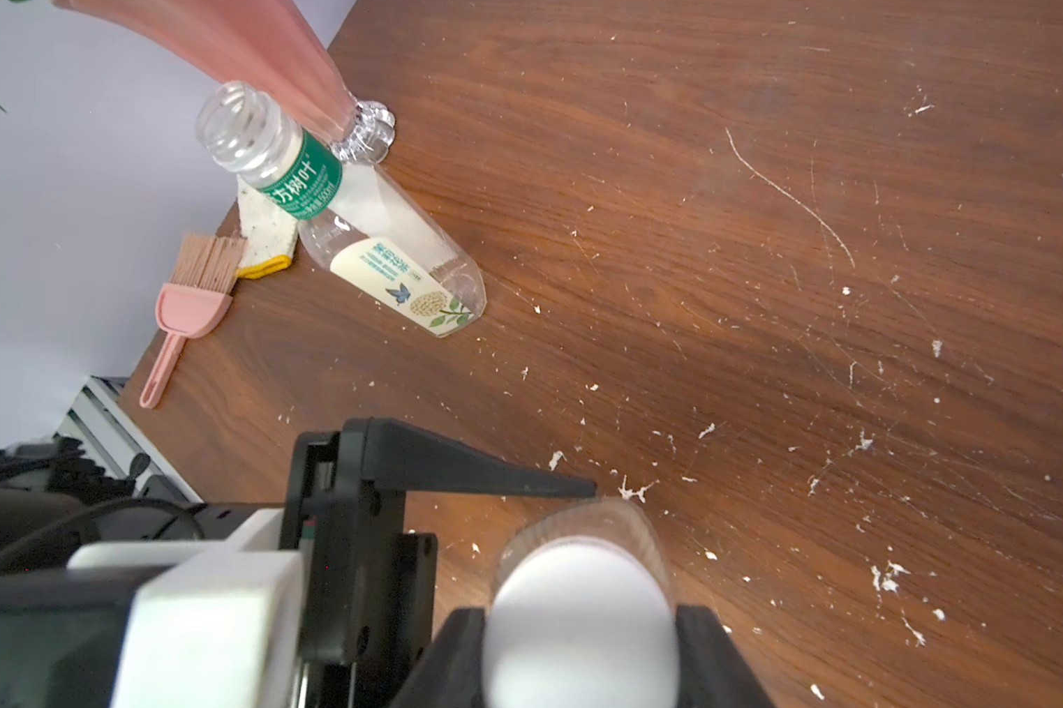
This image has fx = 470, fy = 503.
[request] With x increasing rightward in the image, would sorting the list [the labelled bottle @ (371,237), the small round white plastic cap @ (581,673)] by descending x leave it unchanged?
A. yes
B. no
[reply] B
[request] If the photo is flipped horizontally, on which side of the small round white plastic cap @ (581,673) would the labelled bottle @ (371,237) appear: right or left?
A. left
B. right
[reply] B
[request] Pulled directly away from the camera, would the labelled bottle @ (371,237) lead the way ahead of the small round white plastic cap @ (581,673)?
A. yes
B. no
[reply] A
[request] If the small round white plastic cap @ (581,673) and the labelled bottle @ (371,237) swapped places, would the small round white plastic cap @ (581,673) look bigger to the camera afterward?
A. yes
B. no
[reply] B
